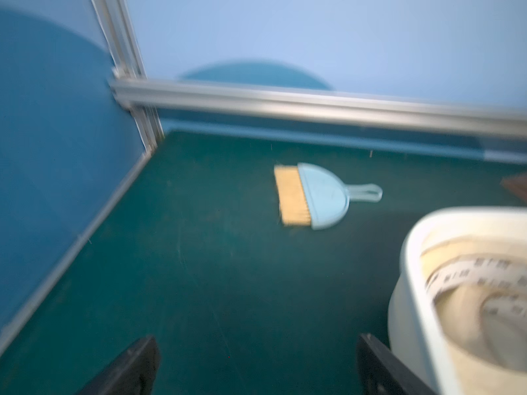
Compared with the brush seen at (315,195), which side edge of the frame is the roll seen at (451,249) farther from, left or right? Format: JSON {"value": "left"}
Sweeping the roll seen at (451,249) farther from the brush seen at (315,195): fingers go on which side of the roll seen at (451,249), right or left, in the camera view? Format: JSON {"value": "left"}
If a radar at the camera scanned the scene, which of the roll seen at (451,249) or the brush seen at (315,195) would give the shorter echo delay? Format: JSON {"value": "the roll"}
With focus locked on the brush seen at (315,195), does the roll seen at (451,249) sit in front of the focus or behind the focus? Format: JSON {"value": "in front of the focus"}
